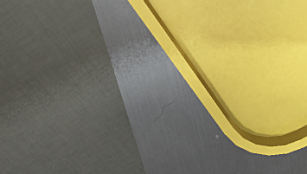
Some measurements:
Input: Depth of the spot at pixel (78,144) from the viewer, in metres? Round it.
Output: 0.28 metres
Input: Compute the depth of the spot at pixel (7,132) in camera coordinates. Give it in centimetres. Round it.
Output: 28 centimetres
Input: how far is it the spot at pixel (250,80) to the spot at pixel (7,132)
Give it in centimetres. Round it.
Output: 15 centimetres
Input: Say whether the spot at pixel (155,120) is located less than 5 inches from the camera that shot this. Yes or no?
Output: No
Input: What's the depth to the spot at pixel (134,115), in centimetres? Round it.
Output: 27 centimetres
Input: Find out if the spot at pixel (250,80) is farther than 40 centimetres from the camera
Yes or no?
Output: No
